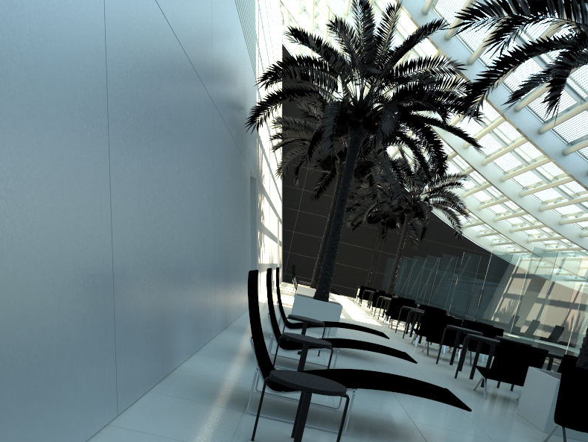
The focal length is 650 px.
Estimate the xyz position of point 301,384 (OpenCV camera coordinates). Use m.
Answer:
(0.05, 1.09, 4.25)

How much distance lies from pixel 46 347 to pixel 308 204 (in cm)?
3545

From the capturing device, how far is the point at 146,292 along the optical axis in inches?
207

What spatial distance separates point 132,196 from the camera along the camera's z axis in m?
4.96

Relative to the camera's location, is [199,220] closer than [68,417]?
No

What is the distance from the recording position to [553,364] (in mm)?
11695

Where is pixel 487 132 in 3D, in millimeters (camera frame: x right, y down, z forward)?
(6536, -2923, 22825)

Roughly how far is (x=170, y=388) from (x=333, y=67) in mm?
8993

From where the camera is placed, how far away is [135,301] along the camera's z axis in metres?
4.90

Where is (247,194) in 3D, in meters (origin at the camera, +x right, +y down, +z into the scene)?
(-1.04, -0.56, 14.96)

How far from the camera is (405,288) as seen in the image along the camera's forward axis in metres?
30.0

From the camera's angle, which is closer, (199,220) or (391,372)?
(199,220)

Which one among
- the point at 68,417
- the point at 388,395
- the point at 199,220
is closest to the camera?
the point at 68,417

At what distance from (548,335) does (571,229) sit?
576 inches

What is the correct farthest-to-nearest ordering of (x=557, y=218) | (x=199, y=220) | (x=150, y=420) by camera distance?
(x=557, y=218) → (x=199, y=220) → (x=150, y=420)

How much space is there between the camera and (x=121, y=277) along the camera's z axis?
180 inches

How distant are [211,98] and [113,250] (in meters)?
5.34

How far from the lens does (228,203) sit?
37.0ft

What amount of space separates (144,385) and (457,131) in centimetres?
1047

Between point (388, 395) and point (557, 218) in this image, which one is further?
point (557, 218)

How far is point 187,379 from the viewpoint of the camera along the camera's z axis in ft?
19.6

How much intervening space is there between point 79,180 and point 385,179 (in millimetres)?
22670

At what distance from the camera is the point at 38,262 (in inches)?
124
